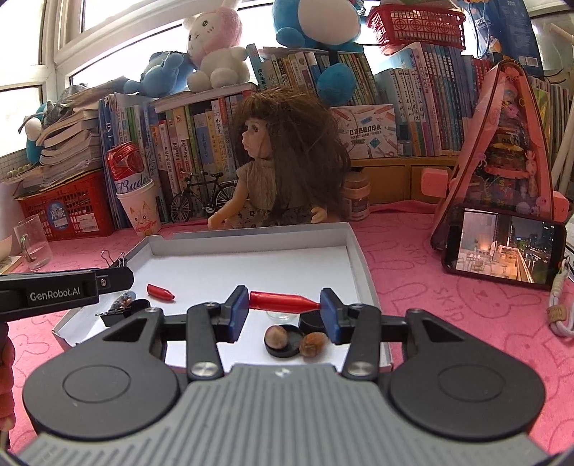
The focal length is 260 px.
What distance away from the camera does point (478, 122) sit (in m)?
0.235

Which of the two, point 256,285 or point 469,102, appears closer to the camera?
point 256,285

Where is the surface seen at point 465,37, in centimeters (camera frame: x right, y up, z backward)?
(39.3, 41.3, -36.1)

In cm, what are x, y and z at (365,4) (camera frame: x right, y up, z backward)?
(20.0, 54.5, -45.8)

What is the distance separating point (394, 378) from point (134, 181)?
0.496m

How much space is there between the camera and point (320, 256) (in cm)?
33.7

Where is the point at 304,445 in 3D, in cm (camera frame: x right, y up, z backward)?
(0.4, -3.8, -3.5)

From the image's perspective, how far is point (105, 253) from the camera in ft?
1.399

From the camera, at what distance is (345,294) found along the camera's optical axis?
264 mm

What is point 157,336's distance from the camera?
7.2 cm

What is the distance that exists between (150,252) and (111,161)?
7.72 inches

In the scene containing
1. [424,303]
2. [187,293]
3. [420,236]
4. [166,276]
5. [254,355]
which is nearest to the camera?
[254,355]

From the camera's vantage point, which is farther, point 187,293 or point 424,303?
point 187,293

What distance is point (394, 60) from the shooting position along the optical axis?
1.451 ft

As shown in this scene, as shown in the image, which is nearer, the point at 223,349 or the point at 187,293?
the point at 223,349

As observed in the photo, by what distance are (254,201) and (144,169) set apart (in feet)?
0.747

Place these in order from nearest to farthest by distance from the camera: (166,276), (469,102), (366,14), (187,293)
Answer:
(187,293) → (166,276) → (469,102) → (366,14)

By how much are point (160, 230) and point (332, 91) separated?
420mm

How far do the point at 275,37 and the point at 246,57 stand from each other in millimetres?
78

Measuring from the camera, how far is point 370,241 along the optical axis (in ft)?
1.209

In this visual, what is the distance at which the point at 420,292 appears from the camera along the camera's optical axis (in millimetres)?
249

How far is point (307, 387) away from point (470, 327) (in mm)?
223

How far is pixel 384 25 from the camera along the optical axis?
1.296 ft
